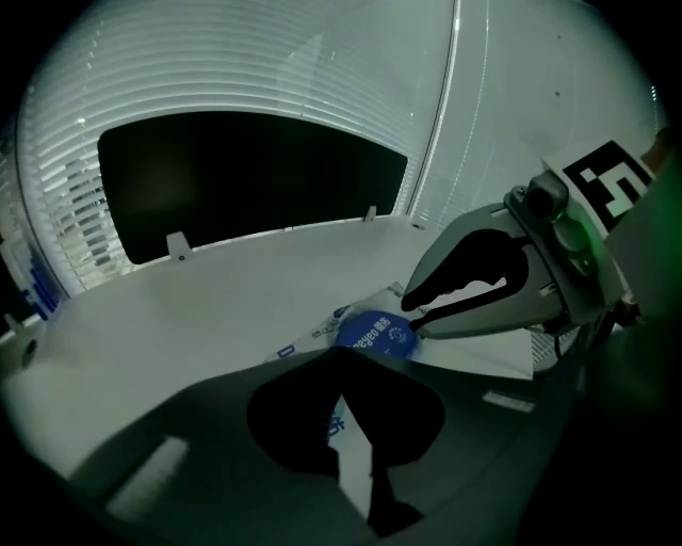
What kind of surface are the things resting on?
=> They are resting on a plain white tabletop.
What is the distance between the camera and the round blue lid at 375,335 in inches? Return JSON.
=> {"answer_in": 6.8}
How far into the scene is pixel 278,277, counting from the camera in inches? Return JSON.
=> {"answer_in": 9.7}
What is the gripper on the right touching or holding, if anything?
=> A round blue object with white lettering
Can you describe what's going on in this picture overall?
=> Seen through a fisheye lens, a grey and black gripper reaches in from the right over a white table, with another dark gripper's jaws in the foreground. Printed packaging and a blue item with white writing lie on the table. Behind them are a black panel along the table's edge and window blinds.
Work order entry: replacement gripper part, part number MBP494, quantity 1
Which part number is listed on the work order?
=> MBP494
What's the distance to pixel 372,339 from the camera position in inches? Return JSON.
=> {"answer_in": 6.7}
